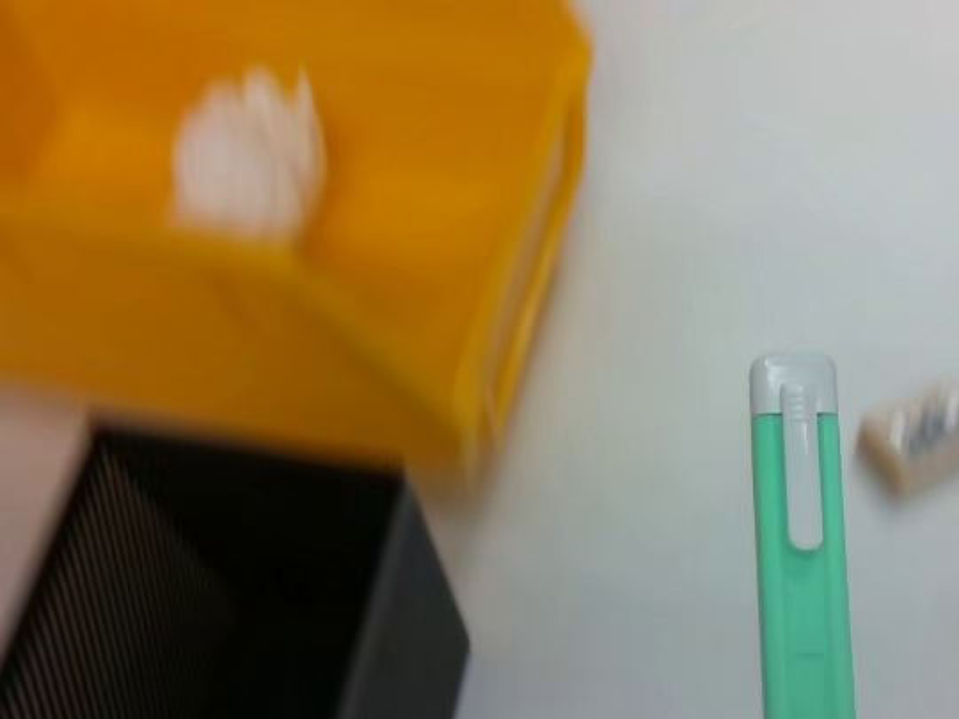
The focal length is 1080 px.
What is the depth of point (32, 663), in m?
0.247
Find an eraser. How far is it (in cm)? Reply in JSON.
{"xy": [920, 439], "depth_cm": 36.0}
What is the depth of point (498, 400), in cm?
33.0
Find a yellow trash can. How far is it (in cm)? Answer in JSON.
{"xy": [368, 341], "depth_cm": 27.5}
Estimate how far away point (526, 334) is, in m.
0.341
